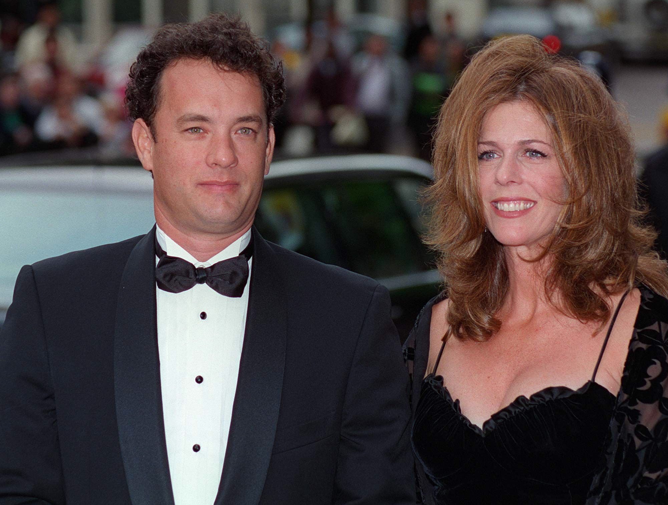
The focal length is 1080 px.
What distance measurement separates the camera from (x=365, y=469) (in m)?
2.62

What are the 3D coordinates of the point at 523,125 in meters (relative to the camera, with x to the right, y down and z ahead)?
(0.53, -0.35, 3.00)

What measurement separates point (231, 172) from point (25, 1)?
2255 centimetres

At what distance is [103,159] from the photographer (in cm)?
557

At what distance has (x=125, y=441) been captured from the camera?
250 centimetres

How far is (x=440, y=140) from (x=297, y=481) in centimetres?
117

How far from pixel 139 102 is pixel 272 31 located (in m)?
24.4

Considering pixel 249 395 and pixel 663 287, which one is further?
pixel 663 287

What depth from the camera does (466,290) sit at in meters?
3.27

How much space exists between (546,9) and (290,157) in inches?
859

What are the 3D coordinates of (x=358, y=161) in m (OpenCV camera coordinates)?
(0.13, -0.50, 5.91)

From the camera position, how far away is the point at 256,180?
2.66 metres

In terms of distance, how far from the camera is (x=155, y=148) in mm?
2683

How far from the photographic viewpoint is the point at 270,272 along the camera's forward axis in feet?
9.02

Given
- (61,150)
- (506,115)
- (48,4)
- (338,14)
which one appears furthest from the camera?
(338,14)

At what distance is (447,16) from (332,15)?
190 inches

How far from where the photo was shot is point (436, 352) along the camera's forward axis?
3.27 meters

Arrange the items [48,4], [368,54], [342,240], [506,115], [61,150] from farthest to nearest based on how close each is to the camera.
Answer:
[48,4], [368,54], [61,150], [342,240], [506,115]

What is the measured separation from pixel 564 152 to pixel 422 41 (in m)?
15.2

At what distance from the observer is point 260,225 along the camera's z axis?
4.90 metres

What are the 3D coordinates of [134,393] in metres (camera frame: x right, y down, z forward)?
(-0.47, 0.33, 2.53)

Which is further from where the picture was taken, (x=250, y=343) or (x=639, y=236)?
(x=639, y=236)

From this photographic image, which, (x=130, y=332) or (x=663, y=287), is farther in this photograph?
(x=663, y=287)
